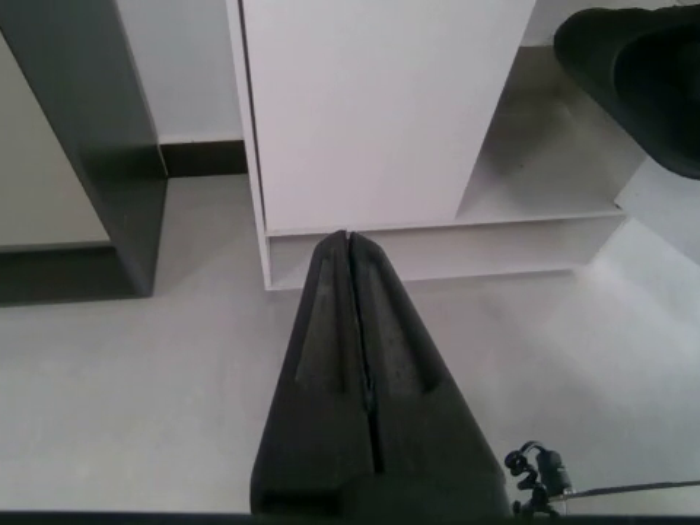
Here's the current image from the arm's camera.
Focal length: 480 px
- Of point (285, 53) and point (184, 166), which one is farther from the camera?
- It would be point (184, 166).
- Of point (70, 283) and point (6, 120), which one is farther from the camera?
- It would be point (70, 283).
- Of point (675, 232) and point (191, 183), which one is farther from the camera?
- It would be point (191, 183).
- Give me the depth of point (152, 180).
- 0.691 meters.
